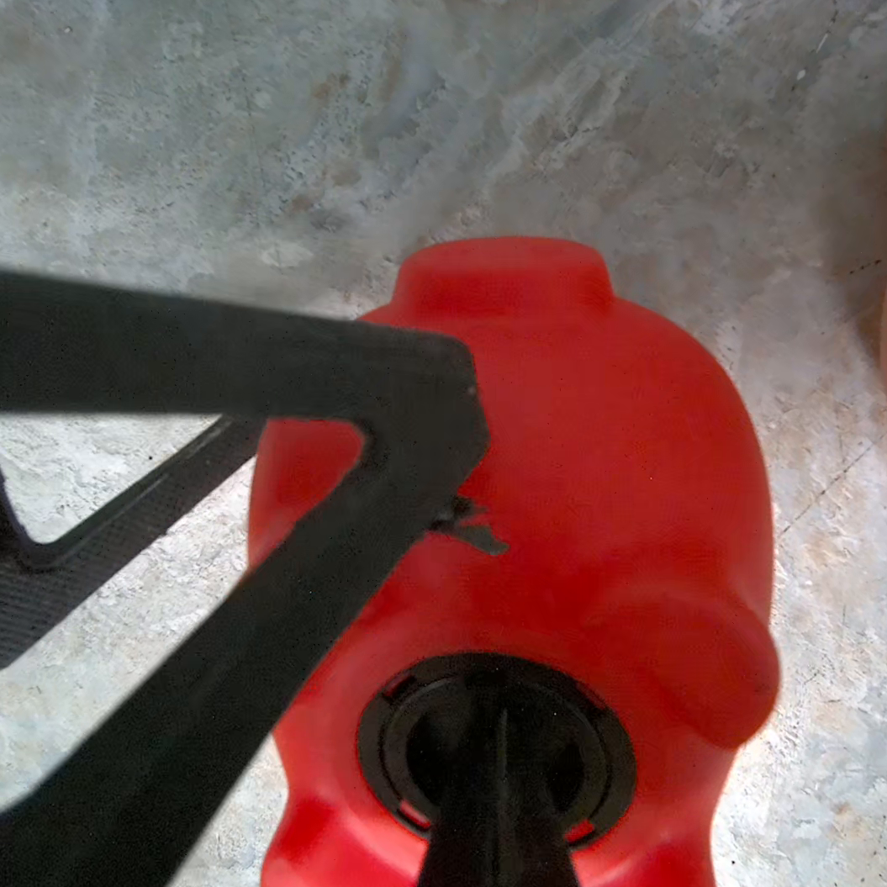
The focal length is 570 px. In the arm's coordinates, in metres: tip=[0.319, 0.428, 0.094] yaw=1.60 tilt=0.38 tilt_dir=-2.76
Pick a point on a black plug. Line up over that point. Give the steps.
Black plug: at (589, 769)
Where the gripper would land: (525, 566)
Offset right in the image: about 0.016 m
Offset up in the image: about 0.005 m, after correcting for the viewing angle (in raw pixels, the point is below the landing spot)
Image right, in the arm's axes = (cos(yaw), sin(yaw)) = (cos(1.60), sin(1.60)) = (-0.029, 1.000)
Image up, in the arm's axes = (-sin(yaw), cos(yaw)) = (-1.000, -0.029)
Move = offset right * image right + offset up * image up = 0.016 * (-0.029, 1.000) + 0.005 * (-1.000, -0.029) = (-0.005, 0.016) m
Goal = tip + move = (0.319, 0.428) + (-0.005, 0.016) = (0.314, 0.444) m
Length of the move = sqrt((-0.005)^2 + 0.016^2) = 0.017 m
Lined up already (within 0.02 m)? 0.017 < 0.02, so yes
